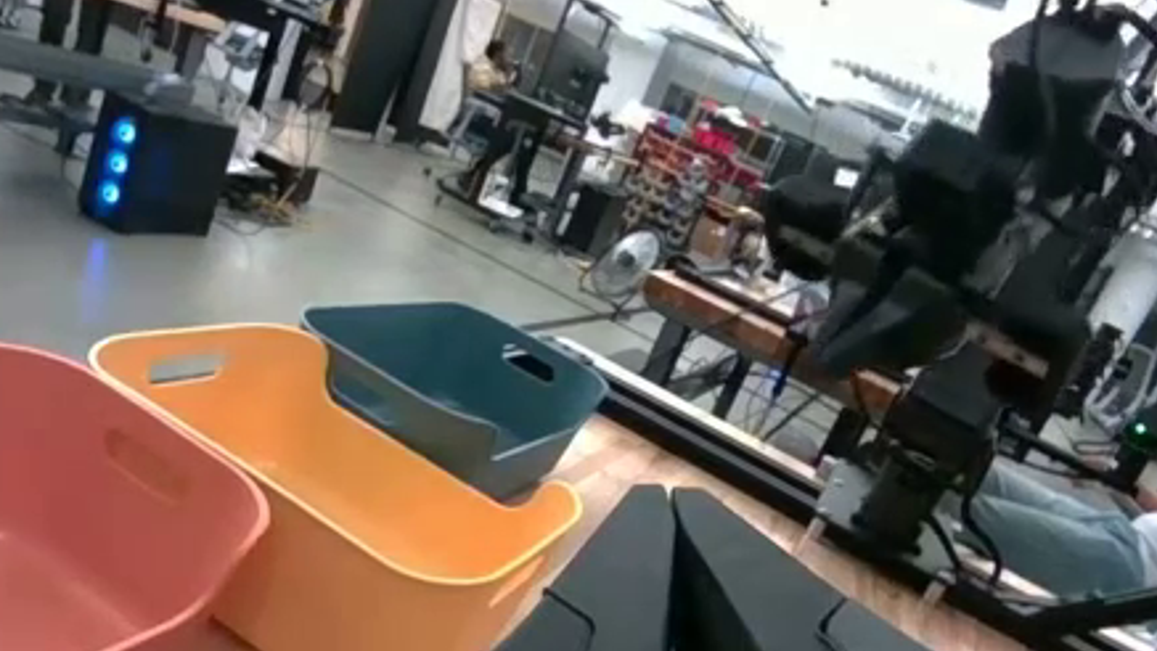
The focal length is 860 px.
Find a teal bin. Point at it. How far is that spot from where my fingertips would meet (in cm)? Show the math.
Where the fingertips would meet: at (681, 534), depth ≈ 11.0 cm
Teal bin: at (446, 377), depth ≈ 64.9 cm
Forward = object depth - fingertip depth = 64.9 - 11.0 = 53.9 cm
Right of the fingertips ≈ -12.7 cm
Down from the fingertips ≈ -2.5 cm
Straight-line distance = √(forward² + right² + down²) = √(53.9² + (-12.7)² + (-2.5)²) = 55.4 cm
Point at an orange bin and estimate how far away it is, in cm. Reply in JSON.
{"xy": [379, 586], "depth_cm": 30.3}
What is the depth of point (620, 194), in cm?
481.9
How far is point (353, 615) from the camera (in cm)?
31.2
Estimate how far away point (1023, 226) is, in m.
0.458
